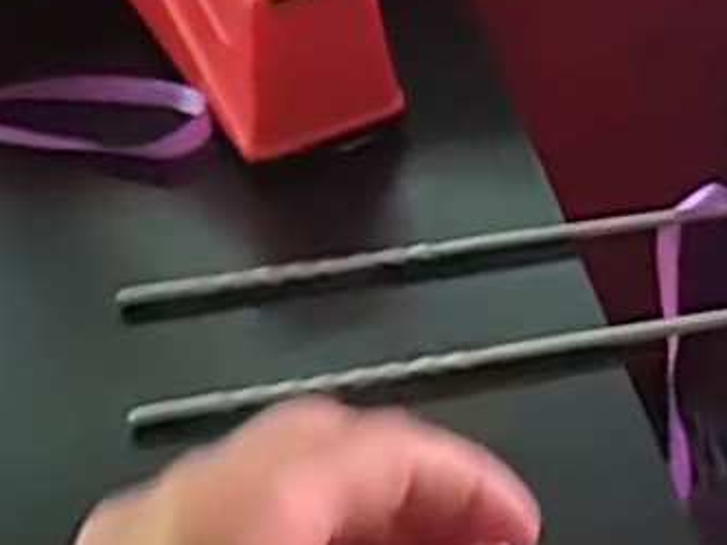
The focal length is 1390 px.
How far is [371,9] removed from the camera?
1.541 ft

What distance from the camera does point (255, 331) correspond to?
0.65m

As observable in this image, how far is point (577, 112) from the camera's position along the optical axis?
44.84 inches

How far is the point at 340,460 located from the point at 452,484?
0.088 ft

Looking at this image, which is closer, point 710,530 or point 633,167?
point 710,530

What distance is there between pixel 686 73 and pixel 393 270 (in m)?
0.71

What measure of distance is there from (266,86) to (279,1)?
0.095 feet

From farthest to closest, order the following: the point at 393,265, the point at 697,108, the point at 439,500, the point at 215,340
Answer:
the point at 697,108, the point at 215,340, the point at 393,265, the point at 439,500

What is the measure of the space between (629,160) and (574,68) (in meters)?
0.09

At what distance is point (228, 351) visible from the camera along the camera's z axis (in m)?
0.65

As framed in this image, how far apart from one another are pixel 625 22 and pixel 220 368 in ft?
1.99

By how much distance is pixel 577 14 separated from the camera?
3.727ft

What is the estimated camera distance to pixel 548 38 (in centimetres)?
114.7

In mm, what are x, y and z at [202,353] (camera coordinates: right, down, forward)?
(-74, 37, 647)

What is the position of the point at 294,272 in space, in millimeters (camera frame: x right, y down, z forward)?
(-22, 0, 442)

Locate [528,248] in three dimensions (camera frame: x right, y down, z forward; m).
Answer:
(0.055, -0.008, 0.457)

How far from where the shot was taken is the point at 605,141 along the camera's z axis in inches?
44.61

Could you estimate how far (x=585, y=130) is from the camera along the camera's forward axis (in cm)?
113.7

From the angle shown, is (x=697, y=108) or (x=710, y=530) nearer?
(x=710, y=530)

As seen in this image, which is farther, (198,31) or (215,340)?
(215,340)

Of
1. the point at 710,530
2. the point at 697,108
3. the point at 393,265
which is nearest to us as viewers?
the point at 393,265

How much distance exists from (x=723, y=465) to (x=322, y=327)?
1.397ft

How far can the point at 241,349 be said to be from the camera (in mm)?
648
